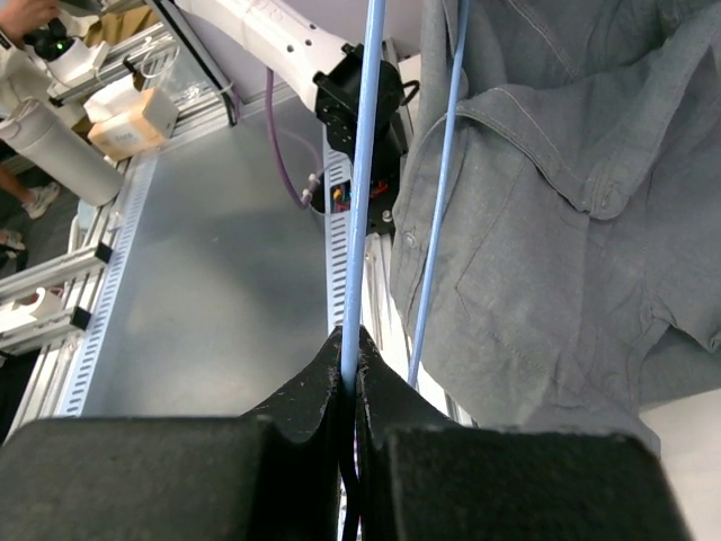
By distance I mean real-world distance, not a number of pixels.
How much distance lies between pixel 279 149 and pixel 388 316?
36.5 centimetres

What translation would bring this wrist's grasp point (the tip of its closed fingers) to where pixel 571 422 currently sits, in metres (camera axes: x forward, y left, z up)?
(0.110, -0.128, -0.067)

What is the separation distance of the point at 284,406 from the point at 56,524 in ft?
0.178

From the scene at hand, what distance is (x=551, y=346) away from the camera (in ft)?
0.836

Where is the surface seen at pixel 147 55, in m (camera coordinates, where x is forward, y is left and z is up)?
(1.068, 0.522, 0.534)

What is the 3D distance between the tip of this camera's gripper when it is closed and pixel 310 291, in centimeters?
35.7

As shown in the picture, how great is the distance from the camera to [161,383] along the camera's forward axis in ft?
1.695

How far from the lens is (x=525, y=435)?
34 millimetres

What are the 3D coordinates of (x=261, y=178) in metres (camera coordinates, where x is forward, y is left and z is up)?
(0.655, 0.146, 0.142)

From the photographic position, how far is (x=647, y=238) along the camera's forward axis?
31.8 centimetres

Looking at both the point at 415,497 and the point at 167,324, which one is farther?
the point at 167,324

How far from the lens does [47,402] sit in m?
0.580

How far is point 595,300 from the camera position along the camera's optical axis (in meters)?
0.313

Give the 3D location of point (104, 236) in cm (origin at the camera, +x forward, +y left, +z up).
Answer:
(74.1, 43.4, 6.4)

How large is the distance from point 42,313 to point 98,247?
124 mm

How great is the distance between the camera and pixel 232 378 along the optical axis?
1.576 ft

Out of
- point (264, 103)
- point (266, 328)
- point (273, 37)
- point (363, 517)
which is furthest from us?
point (264, 103)

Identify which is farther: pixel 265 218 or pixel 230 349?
pixel 265 218

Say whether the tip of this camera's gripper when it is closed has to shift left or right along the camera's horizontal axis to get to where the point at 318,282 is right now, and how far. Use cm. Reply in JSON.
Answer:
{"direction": "left", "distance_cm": 4.4}

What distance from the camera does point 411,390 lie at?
9.3 centimetres

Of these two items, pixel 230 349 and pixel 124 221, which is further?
pixel 124 221

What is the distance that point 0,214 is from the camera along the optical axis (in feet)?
8.961

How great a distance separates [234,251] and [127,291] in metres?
0.184

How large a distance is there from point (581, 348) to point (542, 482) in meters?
0.284

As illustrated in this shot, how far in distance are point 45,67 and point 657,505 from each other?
1.453 m

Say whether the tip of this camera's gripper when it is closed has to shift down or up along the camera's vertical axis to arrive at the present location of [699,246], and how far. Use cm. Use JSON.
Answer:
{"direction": "up", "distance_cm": 3.9}

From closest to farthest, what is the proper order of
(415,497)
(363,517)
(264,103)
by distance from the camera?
1. (415,497)
2. (363,517)
3. (264,103)
